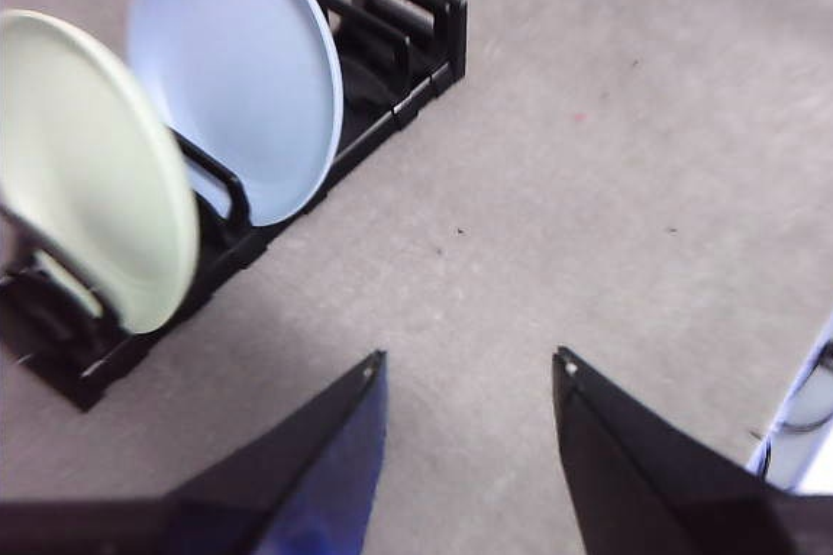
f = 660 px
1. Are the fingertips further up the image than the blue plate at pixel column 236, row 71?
No
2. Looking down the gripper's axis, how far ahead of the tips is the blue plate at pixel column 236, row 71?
14.5 in
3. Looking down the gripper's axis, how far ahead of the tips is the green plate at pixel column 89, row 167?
11.7 in
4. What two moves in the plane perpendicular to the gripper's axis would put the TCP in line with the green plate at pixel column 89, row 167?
Left: 9.6 in / down: 1.3 in
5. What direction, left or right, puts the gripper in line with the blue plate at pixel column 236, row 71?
Left
